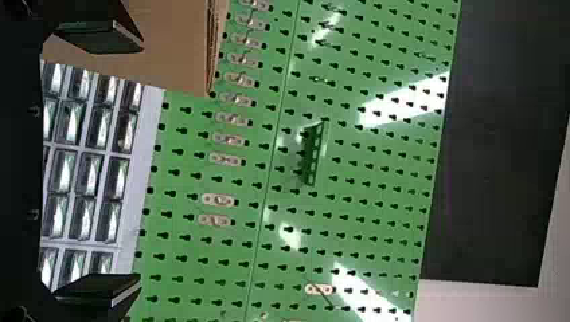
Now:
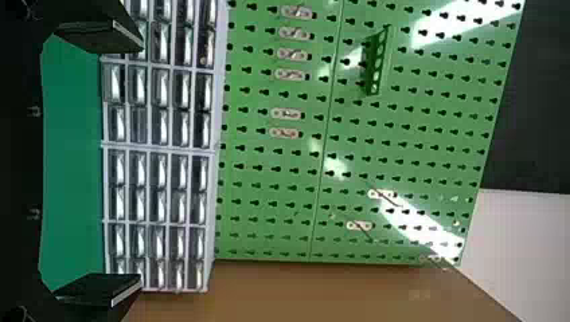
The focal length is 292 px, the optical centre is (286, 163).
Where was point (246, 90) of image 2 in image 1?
[176, 173]
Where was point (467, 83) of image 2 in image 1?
[401, 177]
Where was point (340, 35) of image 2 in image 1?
[279, 124]
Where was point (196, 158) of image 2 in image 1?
[97, 255]
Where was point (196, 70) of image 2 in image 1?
[111, 154]
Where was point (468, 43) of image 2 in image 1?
[400, 139]
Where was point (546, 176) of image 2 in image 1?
[480, 266]
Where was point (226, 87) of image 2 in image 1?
[153, 170]
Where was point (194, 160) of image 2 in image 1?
[93, 256]
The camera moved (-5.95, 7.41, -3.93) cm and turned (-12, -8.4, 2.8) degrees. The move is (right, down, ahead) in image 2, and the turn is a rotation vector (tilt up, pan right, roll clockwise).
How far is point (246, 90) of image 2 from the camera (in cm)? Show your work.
Match in image 1: (176, 173)
Lens distortion: small
Without the rotation = (176, 173) rotated by (12, 8.4, -2.8) degrees = (221, 116)
Disparity in y = 116 - 90 = 26 px
Pixels from centre = 116 - 163 = -47 px
Depth = (focal length * move down - pixels from centre * move ahead) / disparity = (292 * 7.41 - (-47) * (-3.93)) / 26 = (2163.72 - 184.71) / 26 = 1979.01 / 26 = 76.1 cm
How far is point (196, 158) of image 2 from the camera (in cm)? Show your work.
Match in image 1: (97, 255)
Lens distortion: small
Without the rotation = (97, 255) rotated by (12, 8.4, -2.8) degrees = (162, 194)
Disparity in y = 194 - 158 = 36 px
Pixels from centre = 194 - 163 = 31 px
Depth = (focal length * move down - pixels from centre * move ahead) / disparity = (292 * 7.41 - 31 * (-3.93)) / 36 = (2163.72 - (-121.83)) / 36 = 2285.55 / 36 = 63.5 cm
